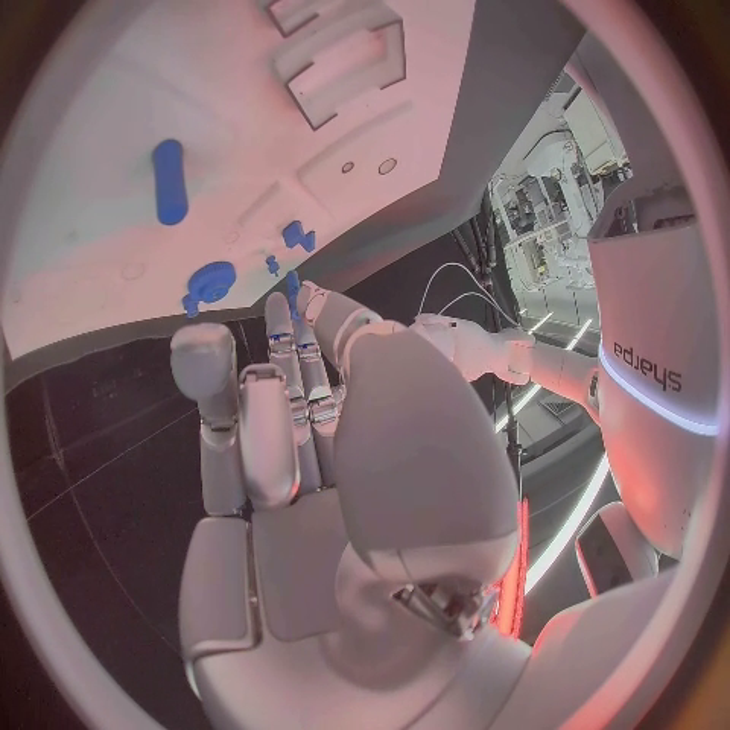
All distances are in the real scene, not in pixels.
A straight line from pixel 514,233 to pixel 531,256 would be 45.3 cm long.
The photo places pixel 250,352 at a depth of 88.7 cm.
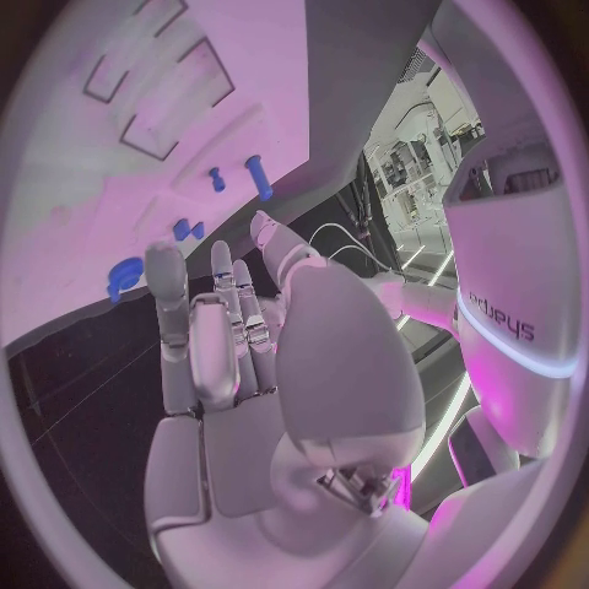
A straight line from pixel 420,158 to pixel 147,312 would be 424.2 cm long.
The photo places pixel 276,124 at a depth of 14.2 cm.
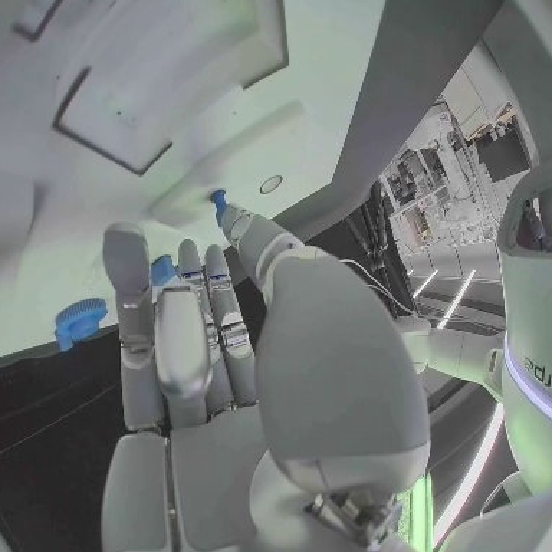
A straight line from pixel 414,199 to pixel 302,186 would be 390.7 cm long.
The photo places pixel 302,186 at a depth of 21.5 cm.
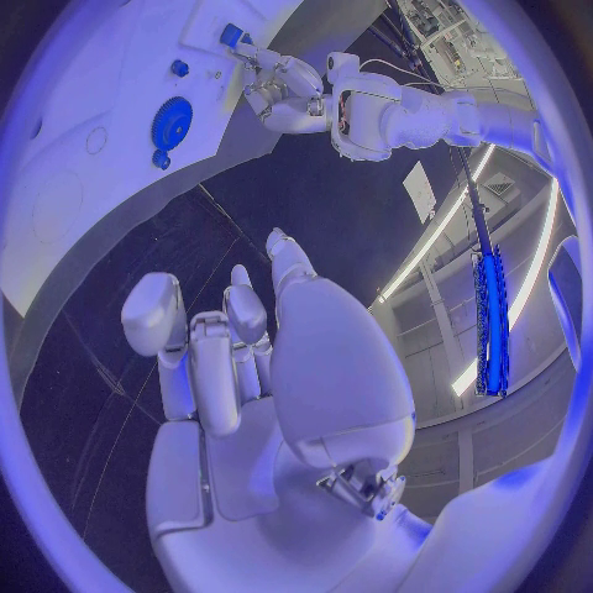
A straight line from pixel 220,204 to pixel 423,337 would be 317.5 cm long.
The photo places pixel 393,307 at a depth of 283.8 cm.
